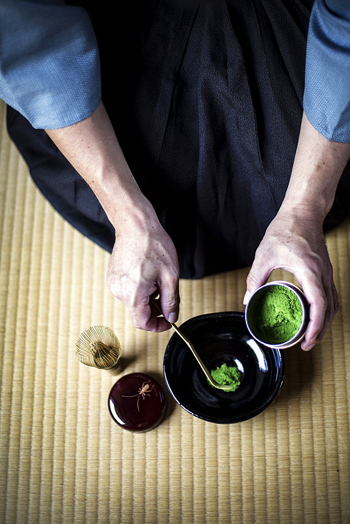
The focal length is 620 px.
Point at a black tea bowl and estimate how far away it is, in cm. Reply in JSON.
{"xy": [215, 353], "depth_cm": 70.4}
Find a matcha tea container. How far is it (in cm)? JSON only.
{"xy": [255, 306], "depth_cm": 60.1}
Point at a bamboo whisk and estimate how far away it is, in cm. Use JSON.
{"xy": [98, 347], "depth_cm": 70.5}
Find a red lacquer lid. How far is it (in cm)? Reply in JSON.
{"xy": [137, 402], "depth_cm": 70.1}
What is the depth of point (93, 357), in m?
0.71
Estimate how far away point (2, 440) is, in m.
0.73
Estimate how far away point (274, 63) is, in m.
0.65
